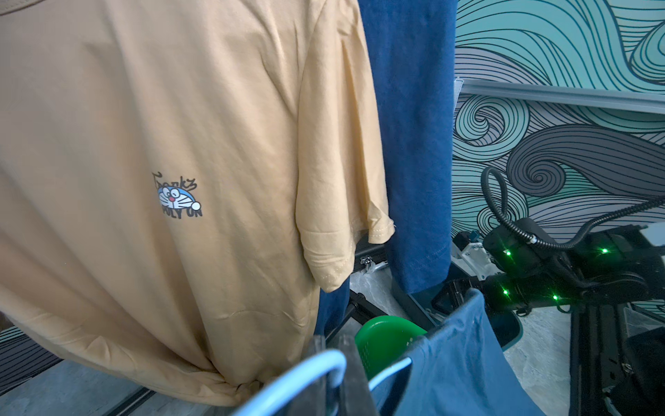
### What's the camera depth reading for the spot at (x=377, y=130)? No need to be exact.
Maybe 197 mm.

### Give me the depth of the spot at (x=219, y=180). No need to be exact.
Approximately 196 mm.

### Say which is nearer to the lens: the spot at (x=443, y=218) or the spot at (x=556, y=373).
The spot at (x=443, y=218), it seems.

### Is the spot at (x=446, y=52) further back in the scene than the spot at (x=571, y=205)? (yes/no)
No.

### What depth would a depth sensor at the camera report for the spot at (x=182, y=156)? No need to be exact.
That's 181 mm.

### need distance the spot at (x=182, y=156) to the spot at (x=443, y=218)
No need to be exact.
Best guess: 243 mm.

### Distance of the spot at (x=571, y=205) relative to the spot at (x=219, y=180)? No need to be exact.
Roughly 802 mm.

